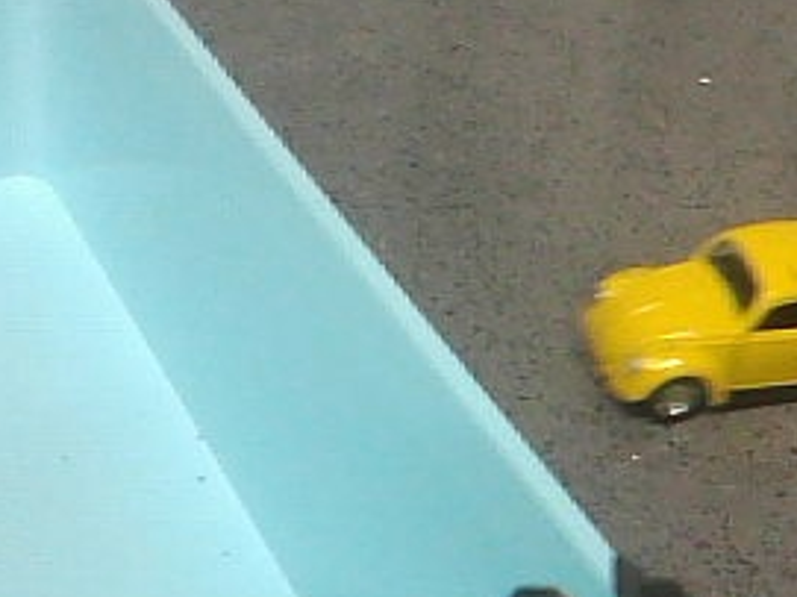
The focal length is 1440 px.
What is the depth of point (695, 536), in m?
0.373
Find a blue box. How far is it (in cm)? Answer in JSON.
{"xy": [95, 524], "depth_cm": 33.3}
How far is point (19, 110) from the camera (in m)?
0.411
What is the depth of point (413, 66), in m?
0.542
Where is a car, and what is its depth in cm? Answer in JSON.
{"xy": [780, 301], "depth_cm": 39.5}
